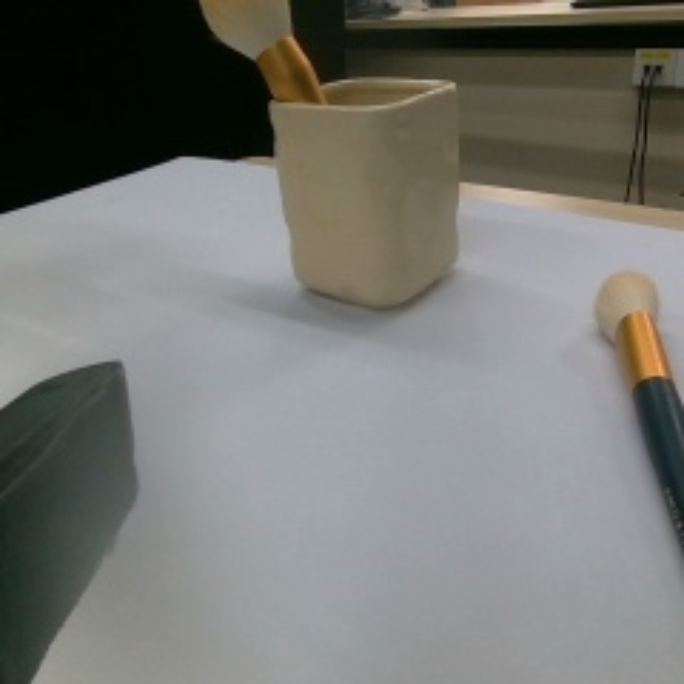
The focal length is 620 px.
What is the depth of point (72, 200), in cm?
58.3
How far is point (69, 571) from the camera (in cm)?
6.8
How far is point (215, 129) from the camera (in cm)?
117.5
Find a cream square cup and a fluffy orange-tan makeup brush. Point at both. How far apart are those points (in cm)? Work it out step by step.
Cream square cup: pixel (369, 189), depth ~ 30.2 cm
Fluffy orange-tan makeup brush: pixel (260, 38), depth ~ 30.0 cm
Gap in the image plane ~ 9.0 cm
Depth gap = 30.2 - 30.0 = 0.2 cm
Straight-line distance = sqrt(gap in the image plane**2 + depth gap**2) = sqrt(9.0**2 + 0.2**2) = 9.0 cm
